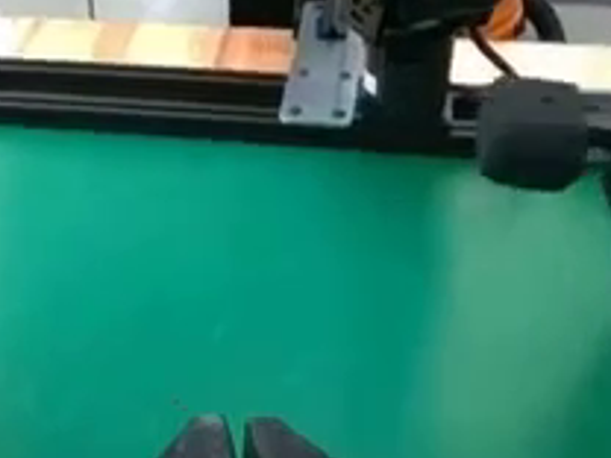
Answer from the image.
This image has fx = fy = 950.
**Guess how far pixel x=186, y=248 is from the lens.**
58.0 cm.

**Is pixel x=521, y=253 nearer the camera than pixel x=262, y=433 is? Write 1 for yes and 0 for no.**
0

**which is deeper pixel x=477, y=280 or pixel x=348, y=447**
Pixel x=477, y=280.

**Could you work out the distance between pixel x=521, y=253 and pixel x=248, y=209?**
16.7 cm.

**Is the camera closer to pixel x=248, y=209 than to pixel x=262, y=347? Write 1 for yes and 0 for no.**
0

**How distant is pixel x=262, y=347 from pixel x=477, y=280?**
13.7 cm.

